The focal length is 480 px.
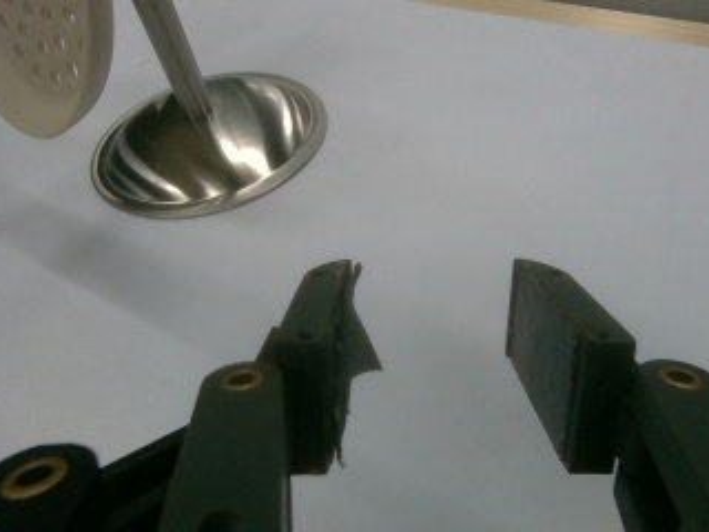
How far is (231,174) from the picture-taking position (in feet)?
0.911

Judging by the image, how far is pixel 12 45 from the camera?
200 millimetres

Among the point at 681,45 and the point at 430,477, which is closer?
the point at 430,477

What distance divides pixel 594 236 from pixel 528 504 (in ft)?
0.407

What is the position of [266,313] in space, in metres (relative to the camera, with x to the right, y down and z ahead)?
(-0.038, 0.021, 0.217)

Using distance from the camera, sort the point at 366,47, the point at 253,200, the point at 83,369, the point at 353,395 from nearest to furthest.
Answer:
the point at 353,395, the point at 83,369, the point at 253,200, the point at 366,47

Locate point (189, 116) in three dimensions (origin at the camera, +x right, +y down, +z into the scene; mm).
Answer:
(-98, -89, 294)

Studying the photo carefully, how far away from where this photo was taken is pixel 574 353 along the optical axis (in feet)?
0.213

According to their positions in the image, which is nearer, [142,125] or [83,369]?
[83,369]

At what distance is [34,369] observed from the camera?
21.8 cm

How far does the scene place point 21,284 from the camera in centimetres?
25.2

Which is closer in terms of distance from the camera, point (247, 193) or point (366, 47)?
point (247, 193)

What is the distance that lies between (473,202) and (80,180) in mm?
234

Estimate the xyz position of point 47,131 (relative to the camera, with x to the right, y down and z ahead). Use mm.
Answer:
(-129, -57, 211)

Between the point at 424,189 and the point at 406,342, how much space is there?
0.303ft

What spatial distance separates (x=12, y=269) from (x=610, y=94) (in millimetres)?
349

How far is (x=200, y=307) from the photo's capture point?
226 millimetres

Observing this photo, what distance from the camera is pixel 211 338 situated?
0.214 m

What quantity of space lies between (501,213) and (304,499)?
0.506ft

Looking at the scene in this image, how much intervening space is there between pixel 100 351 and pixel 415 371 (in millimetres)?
138

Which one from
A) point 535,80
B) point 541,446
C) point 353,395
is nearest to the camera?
point 541,446

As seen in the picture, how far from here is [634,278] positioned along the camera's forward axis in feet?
0.649

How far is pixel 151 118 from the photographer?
12.59 inches
